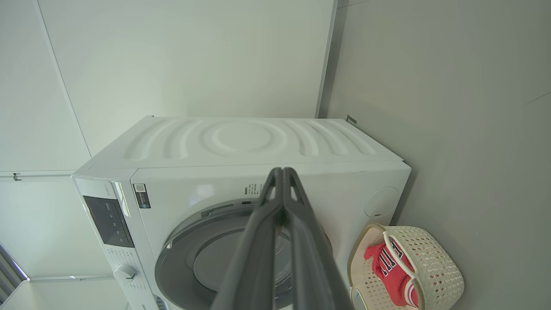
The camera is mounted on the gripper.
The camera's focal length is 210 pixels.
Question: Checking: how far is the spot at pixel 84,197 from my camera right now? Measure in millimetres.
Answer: 507 mm

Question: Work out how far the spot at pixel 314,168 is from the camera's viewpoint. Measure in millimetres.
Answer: 521 mm

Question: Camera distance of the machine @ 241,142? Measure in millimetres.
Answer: 658 mm

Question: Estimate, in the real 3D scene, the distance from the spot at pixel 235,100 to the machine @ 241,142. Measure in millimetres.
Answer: 435 mm

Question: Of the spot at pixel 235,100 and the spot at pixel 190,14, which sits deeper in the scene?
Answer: the spot at pixel 235,100

